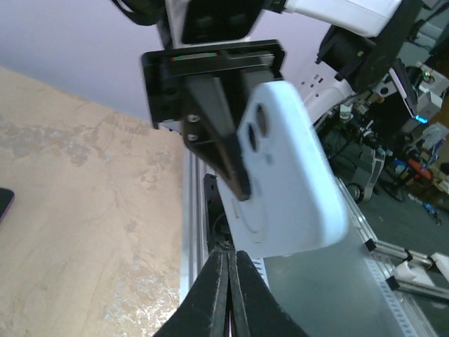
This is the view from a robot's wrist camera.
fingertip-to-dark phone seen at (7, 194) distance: 41 cm.
